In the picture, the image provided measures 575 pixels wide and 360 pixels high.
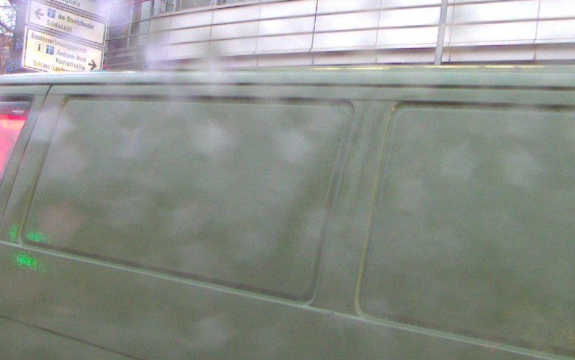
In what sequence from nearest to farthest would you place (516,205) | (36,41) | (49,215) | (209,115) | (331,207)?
(516,205) → (331,207) → (209,115) → (49,215) → (36,41)

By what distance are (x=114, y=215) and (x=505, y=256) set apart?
1.14 m

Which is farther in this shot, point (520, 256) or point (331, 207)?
point (331, 207)

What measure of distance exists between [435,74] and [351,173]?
1.17 feet

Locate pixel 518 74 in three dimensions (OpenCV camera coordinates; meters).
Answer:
(0.52, -0.23, 1.40)

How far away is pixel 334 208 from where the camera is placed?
61.5 inches

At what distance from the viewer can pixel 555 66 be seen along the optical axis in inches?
58.4

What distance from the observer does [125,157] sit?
1.94 metres

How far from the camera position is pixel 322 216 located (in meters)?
1.41

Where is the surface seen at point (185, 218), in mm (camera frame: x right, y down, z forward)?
(-297, 108, 1757)

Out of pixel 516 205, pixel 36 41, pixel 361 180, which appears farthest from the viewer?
pixel 36 41

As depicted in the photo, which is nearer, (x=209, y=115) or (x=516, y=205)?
(x=516, y=205)

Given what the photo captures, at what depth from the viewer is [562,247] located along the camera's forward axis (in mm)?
1297

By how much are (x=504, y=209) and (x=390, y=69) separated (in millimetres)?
527

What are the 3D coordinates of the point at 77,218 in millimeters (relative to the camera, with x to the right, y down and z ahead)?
(-673, 117, 1938)

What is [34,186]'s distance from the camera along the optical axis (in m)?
2.08

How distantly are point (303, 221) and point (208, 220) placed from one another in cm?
29

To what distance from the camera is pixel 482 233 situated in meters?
1.35

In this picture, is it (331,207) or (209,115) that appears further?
(209,115)

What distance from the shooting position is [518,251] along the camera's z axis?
1194 mm

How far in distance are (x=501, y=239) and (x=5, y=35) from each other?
1611 centimetres

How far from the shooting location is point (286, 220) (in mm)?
1452

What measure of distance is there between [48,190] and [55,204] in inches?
2.9
